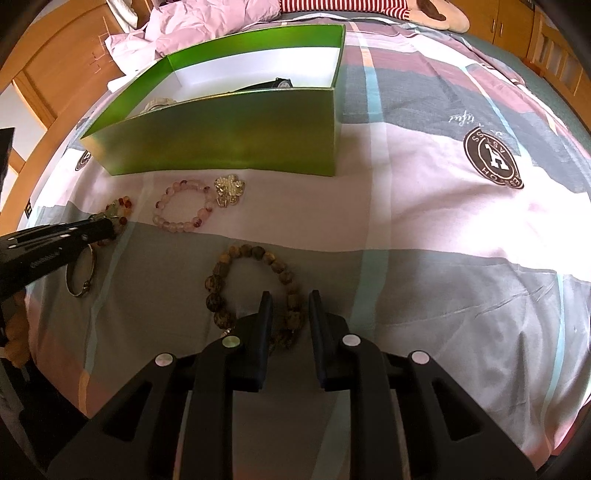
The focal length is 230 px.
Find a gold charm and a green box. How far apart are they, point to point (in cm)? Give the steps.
Gold charm: at (228, 187), depth ≈ 15.9 cm
Green box: at (267, 129), depth ≈ 13.0 cm
Difference in the image plane ≈ 4.4 cm
Depth difference = 15.9 - 13.0 = 2.9 cm
Total distance = √(difference in the image plane² + depth difference²) = √(4.4² + 2.9²) = 5.3 cm
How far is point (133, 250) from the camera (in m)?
0.160
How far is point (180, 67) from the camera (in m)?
0.251
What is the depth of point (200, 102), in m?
0.115
